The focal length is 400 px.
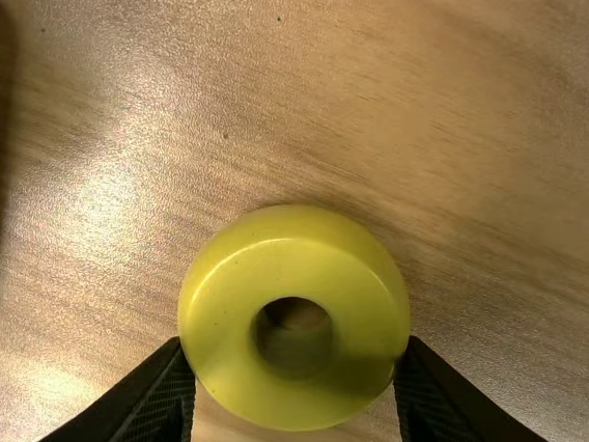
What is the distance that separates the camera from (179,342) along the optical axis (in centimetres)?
8.8

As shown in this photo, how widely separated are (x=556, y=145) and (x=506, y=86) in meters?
0.017

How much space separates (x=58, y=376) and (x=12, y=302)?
23mm

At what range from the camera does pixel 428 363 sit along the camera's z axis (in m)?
0.078

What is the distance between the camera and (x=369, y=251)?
7.9cm

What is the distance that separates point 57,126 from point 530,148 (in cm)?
10.6

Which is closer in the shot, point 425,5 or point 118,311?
point 425,5

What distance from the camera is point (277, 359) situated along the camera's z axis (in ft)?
0.292

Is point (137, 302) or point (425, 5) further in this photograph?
point (137, 302)

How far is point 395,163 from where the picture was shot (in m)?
0.089

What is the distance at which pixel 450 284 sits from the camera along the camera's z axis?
96 millimetres

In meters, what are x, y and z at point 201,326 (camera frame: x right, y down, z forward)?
(-0.018, 0.021, 0.080)

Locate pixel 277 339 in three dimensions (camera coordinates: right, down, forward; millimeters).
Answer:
(-4, 28, 95)

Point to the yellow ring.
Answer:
(289, 242)

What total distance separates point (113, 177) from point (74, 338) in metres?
0.045

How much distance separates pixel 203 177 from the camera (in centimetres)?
9.2

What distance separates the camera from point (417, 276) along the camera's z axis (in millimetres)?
96
